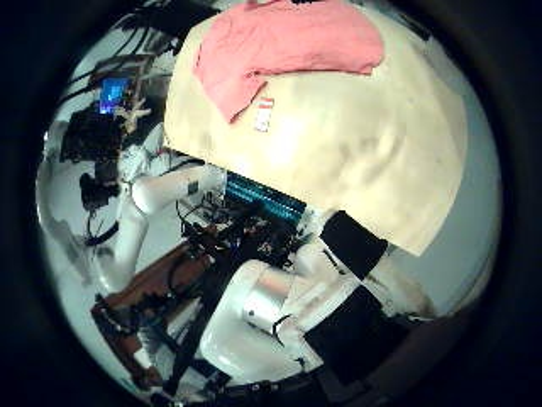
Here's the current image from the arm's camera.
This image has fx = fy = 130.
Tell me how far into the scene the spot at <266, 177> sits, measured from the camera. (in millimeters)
364 mm
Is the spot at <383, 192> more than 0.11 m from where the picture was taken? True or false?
true
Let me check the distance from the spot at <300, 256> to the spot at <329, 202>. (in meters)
0.164 m
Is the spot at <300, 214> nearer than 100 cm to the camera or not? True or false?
true
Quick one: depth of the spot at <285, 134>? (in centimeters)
29.8 cm
